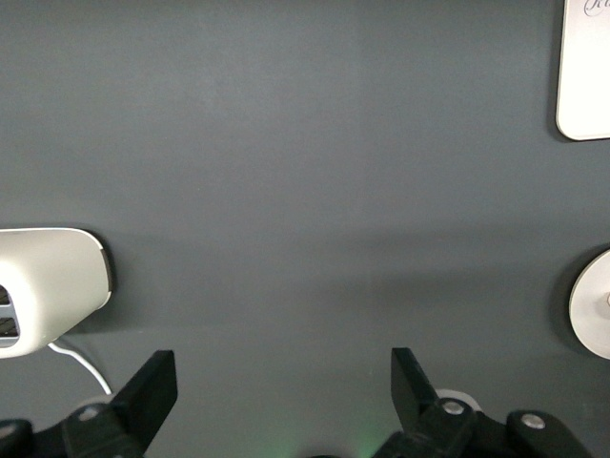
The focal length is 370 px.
Q1. Does the camera see the spot at (x=529, y=429) from a shorter distance than the spot at (x=534, y=64)?
1. Yes
2. No
A1. 1

Q2. Give the depth of the spot at (x=544, y=49) relative to the camera.
1. 273.3 cm
2. 49.2 cm
3. 87.1 cm
4. 154.3 cm
A2. 2

Q3. How far does the spot at (x=585, y=76) sit from the spot at (x=404, y=271)?
1. 57.3 cm
2. 145.1 cm
3. 36.0 cm
4. 91.2 cm
A3. 3

Q4. camera to the spot at (x=547, y=69) distance pls
1. 27.2 cm
2. 90.7 cm
3. 49.7 cm
4. 14.9 cm
A4. 3

Q5. Need depth of the spot at (x=252, y=203) from the camera.
1. 55.1 cm
2. 116.8 cm
A5. 1

Q6. For the log: distance between the spot at (x=529, y=429) and the spot at (x=547, y=69)?
1. 34.1 cm
2. 20.9 cm
3. 55.6 cm
4. 90.7 cm
A6. 3

Q7. What's the camera depth reading for the spot at (x=404, y=271)?
1. 35.3 cm
2. 56.9 cm
3. 22.0 cm
4. 13.6 cm
A7. 2

